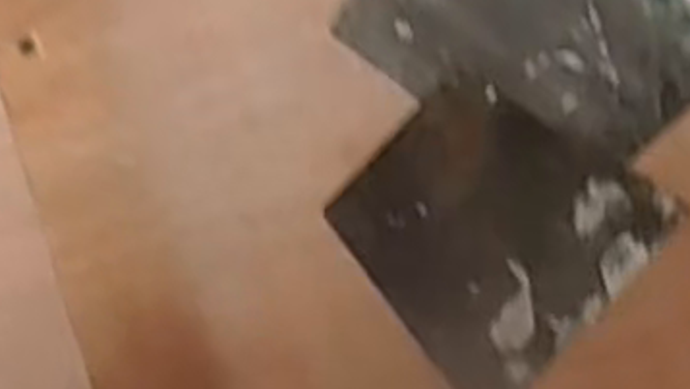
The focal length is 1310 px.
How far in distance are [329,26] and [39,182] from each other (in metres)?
0.124

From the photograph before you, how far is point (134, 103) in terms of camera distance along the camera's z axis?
489 millimetres

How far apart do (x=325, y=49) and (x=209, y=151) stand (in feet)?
0.190

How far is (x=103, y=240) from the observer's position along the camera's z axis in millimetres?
486

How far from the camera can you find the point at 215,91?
19.31 inches

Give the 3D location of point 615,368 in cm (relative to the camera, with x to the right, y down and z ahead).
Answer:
(9.7, 6.3, 48.9)

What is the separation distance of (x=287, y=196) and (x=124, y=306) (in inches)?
2.90

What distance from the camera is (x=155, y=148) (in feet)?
1.602

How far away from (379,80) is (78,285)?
13.6 centimetres

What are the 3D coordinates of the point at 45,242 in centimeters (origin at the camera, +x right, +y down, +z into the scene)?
(-11.2, 1.8, 48.6)

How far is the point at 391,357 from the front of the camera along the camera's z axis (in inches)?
19.18

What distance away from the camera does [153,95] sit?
0.489 meters

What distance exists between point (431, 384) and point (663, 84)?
13.8 centimetres

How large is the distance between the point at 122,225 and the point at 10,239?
0.043m

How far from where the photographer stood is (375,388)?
48.7cm

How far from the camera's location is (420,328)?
487mm

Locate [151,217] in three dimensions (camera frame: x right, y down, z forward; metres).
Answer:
(-0.072, 0.009, 0.487)

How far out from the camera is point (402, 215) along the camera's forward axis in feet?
1.601
